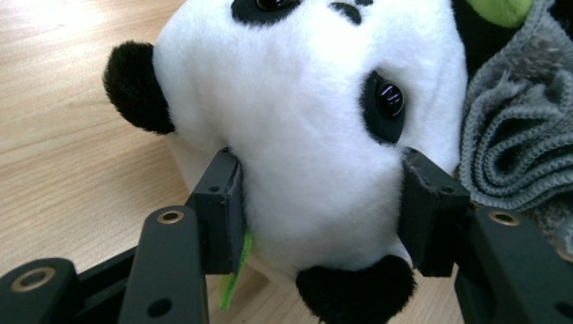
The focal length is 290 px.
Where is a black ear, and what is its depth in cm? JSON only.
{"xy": [361, 297], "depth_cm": 8.0}
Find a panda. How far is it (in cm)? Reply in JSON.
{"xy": [315, 84], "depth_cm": 7.8}
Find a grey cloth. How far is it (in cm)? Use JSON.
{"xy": [516, 165], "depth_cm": 11.2}
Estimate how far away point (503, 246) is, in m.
0.056
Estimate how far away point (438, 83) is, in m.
0.082
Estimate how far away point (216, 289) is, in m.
0.119
